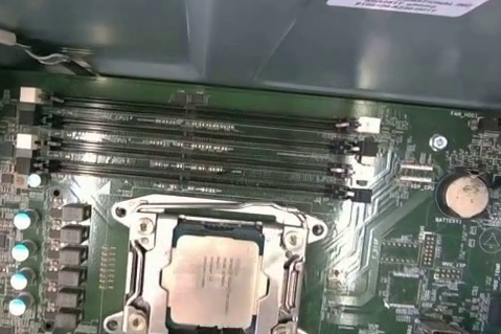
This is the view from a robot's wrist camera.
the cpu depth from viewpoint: 20 centimetres.
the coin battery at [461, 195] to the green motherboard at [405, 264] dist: 4 centimetres.
